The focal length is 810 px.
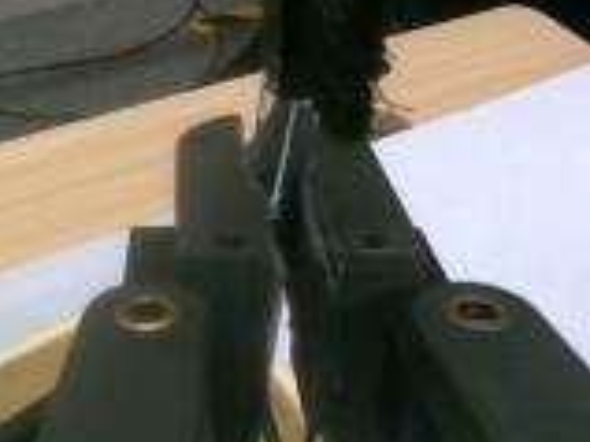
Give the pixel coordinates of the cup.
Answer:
(16, 403)

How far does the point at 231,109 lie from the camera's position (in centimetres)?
50.3

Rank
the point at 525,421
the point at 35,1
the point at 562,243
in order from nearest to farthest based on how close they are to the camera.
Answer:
the point at 525,421, the point at 562,243, the point at 35,1

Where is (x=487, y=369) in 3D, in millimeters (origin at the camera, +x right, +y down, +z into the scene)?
(15, 12, 69)

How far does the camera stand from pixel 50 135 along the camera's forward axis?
0.446m

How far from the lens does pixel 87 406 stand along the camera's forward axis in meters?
0.062

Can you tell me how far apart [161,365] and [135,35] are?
1.656m

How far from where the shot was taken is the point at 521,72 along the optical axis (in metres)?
0.611

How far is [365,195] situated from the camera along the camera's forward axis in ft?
0.289

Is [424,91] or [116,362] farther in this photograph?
[424,91]

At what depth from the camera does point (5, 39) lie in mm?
1524

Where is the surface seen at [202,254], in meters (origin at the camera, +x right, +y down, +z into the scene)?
(-0.009, 0.003, 0.079)

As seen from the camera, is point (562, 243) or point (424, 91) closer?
point (562, 243)

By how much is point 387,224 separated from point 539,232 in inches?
15.61

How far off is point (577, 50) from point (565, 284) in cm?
28.5

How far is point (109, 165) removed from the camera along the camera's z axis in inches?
17.38

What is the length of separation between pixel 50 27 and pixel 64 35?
0.038m

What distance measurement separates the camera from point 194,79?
1.594m
